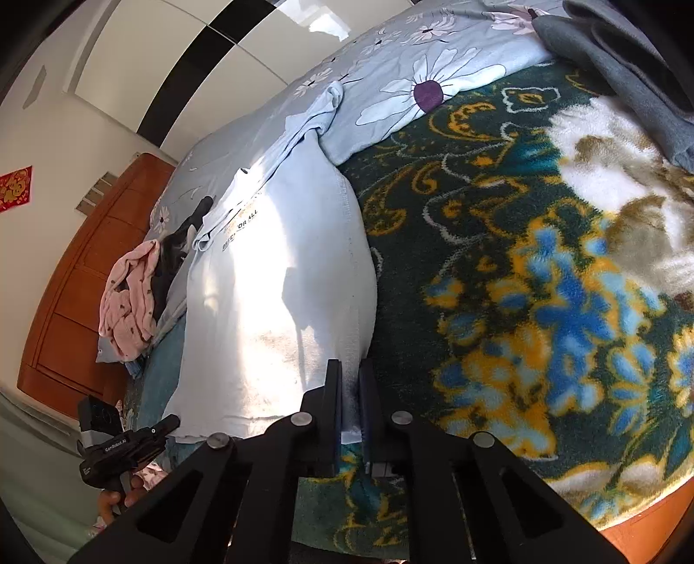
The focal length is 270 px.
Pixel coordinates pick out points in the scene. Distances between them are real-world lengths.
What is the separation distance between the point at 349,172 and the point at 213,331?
8.63 inches

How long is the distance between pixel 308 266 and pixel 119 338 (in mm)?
689

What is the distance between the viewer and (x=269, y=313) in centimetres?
20.3

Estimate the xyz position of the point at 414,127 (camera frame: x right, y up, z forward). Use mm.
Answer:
(58, 144, 185)

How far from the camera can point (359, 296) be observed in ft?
0.48

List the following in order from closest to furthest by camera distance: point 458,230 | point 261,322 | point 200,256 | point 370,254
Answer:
1. point 458,230
2. point 370,254
3. point 261,322
4. point 200,256

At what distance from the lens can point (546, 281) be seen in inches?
3.42

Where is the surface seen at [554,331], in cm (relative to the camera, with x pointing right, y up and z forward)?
(8.0, -1.3, 7.8)

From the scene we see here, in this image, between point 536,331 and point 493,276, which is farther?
point 493,276

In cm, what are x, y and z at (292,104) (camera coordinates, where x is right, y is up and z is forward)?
(-16.4, 60.3, 65.4)

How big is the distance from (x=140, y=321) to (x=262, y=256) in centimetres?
55.1

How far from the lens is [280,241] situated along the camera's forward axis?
0.754 feet

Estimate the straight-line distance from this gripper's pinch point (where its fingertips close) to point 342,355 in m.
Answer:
0.009

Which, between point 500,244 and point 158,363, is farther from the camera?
point 158,363

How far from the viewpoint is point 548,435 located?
0.07 metres

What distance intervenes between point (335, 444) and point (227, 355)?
191mm

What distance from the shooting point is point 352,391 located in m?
0.12

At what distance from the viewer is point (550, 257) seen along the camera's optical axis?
0.09 metres

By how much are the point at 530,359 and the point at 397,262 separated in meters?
0.09

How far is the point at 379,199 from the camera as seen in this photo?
17.7 centimetres

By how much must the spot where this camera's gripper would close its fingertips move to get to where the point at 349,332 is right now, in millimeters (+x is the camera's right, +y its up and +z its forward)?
(1, 19, 10)

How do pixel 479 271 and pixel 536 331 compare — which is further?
pixel 479 271

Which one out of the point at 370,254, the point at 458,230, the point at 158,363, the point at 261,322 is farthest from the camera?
the point at 158,363

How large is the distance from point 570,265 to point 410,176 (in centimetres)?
12.0

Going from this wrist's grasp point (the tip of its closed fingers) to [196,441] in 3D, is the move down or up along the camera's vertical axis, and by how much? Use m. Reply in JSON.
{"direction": "down", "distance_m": 0.125}

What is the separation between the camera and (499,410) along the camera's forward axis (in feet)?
0.27

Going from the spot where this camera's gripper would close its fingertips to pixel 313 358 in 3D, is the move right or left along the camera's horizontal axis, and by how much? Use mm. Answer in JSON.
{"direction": "left", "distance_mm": 20}
